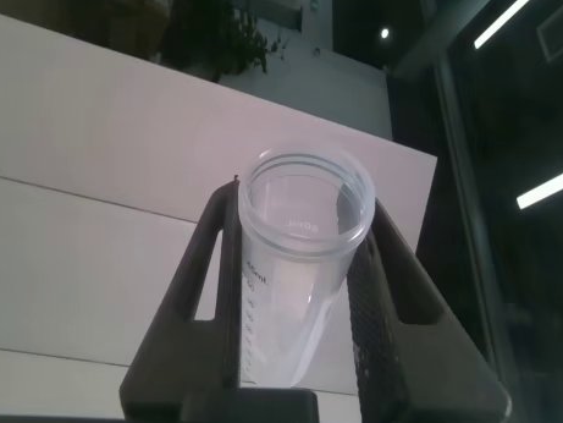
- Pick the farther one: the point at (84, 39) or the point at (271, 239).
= point at (84, 39)
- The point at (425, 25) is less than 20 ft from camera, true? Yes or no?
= yes
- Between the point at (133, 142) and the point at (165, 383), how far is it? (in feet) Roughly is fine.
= 4
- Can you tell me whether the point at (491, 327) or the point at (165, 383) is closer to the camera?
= point at (165, 383)
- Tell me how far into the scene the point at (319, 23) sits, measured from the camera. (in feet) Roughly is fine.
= 16
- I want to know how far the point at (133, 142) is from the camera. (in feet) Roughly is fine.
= 3
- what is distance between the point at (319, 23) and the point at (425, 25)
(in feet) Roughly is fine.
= 4
